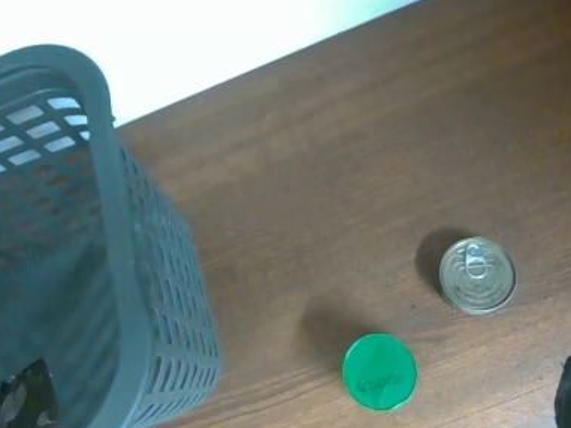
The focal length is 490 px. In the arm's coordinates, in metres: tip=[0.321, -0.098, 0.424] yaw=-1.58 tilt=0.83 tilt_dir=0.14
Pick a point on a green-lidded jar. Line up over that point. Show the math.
Green-lidded jar: pixel (381, 373)
Going straight down, the gripper lands at: (375, 398)
Gap right in the image ~ 0.007 m
Gap up in the image ~ 0.020 m
Image right, in the arm's axes = (cos(yaw), sin(yaw)) = (cos(-1.58), sin(-1.58)) = (-0.009, -1.000)
Image up, in the arm's axes = (-sin(yaw), cos(yaw)) = (1.000, -0.009)
Move = gap right * image right + gap up * image up = 0.007 * (-0.009, -1.000) + 0.020 * (1.000, -0.009) = (0.020, -0.007) m
New position = tip + move = (0.321, -0.098) + (0.020, -0.007) = (0.341, -0.105) m
Distance to move = sqrt(0.020**2 + (-0.007)**2) = 0.021 m
Lined up before moving (within 0.02 m)? 0.021 >= 0.02, so no
